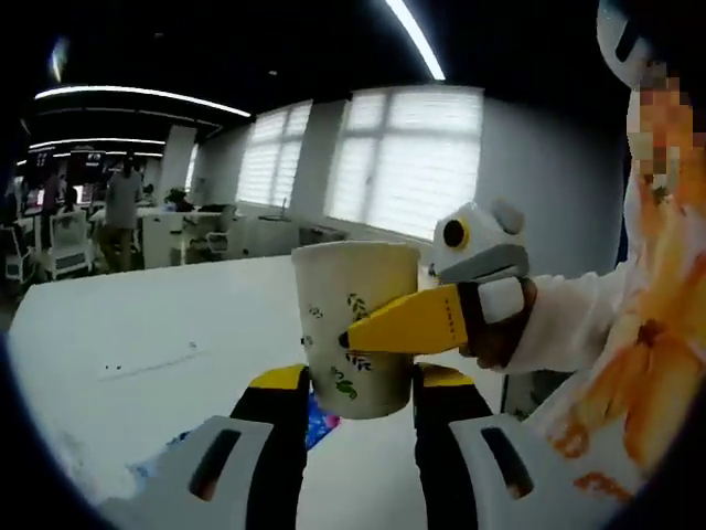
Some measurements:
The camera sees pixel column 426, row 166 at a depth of two thousand two hundred four millimetres.
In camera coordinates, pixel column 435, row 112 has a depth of two thousand sixty-one millimetres.
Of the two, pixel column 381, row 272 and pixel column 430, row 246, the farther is pixel column 430, row 246.
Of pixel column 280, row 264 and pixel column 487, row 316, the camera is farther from pixel column 280, row 264.
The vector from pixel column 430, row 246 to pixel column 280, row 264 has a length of one thousand five hundred forty-two millimetres.
